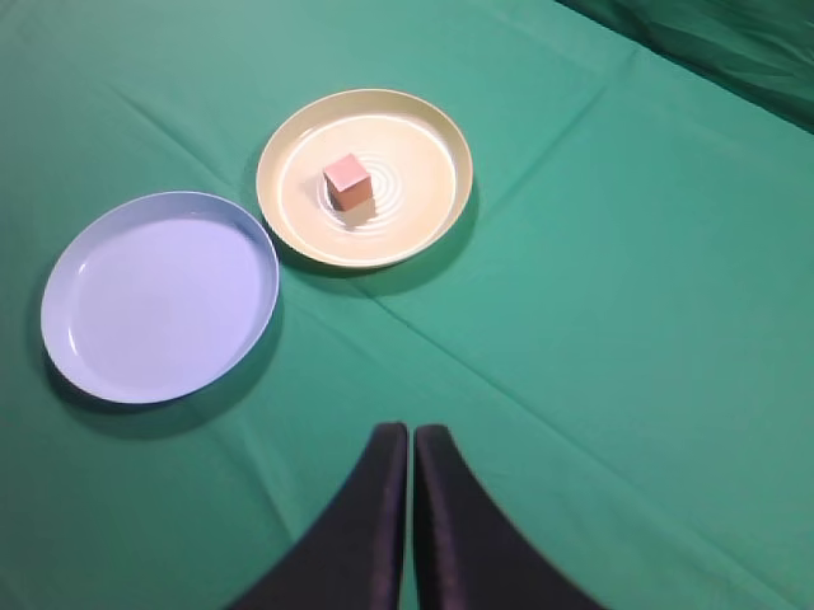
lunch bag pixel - not visible
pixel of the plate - (x=433, y=164)
